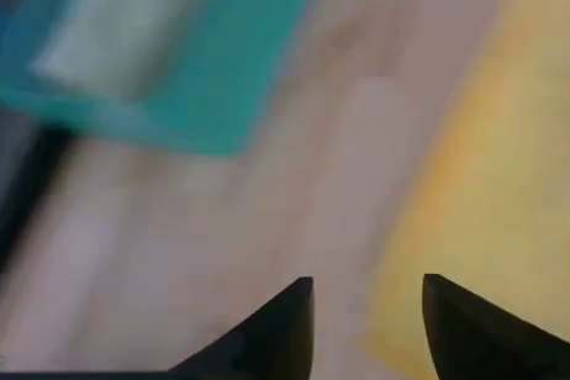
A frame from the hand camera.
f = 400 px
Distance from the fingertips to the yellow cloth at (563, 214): 3.7 inches.
